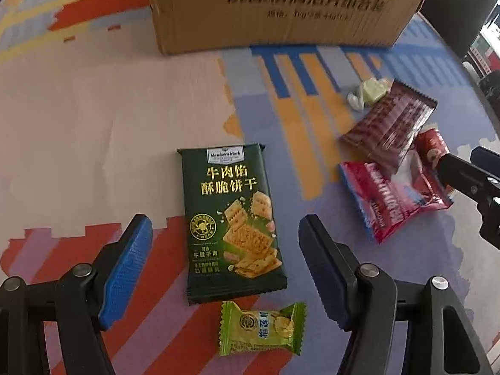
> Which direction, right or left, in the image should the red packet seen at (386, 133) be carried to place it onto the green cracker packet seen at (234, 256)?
left
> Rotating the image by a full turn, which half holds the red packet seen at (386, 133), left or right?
right
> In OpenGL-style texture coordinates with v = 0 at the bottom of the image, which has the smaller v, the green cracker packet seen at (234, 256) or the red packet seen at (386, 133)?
the green cracker packet
